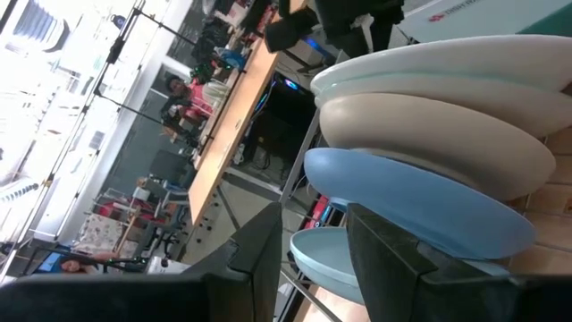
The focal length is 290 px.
- From fingertips to the light blue plates near (420,201), what's the distance? A rough figure will do.
- 108 mm
